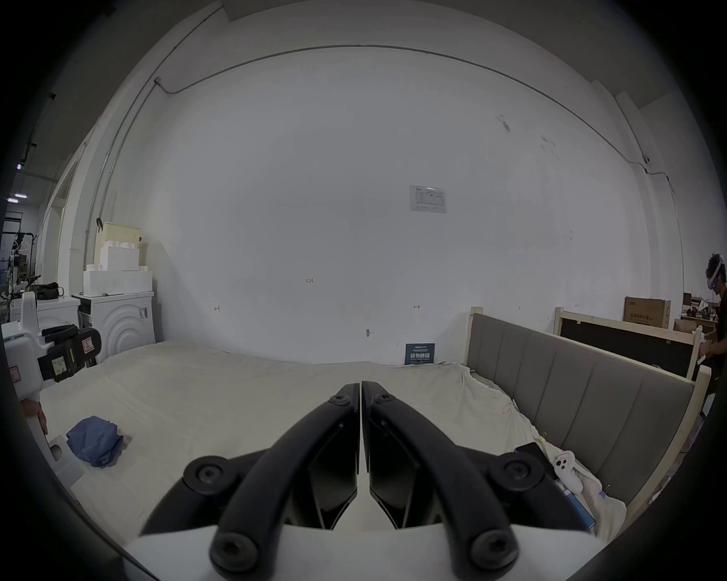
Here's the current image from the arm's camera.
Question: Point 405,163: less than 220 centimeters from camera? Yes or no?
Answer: Yes.

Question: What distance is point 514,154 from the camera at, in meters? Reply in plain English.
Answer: In this image, the depth of point 514,154 is roughly 1.138 meters.

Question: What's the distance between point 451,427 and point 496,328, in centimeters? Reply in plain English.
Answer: The vector from point 451,427 to point 496,328 has a length of 49.8 centimeters.

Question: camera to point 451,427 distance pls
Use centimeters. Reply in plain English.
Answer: The range from the camera to point 451,427 is 55.4 centimeters.

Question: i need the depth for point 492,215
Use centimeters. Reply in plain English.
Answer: Point 492,215 is at a depth of 116.3 centimeters.

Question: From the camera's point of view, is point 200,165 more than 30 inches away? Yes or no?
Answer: Yes.

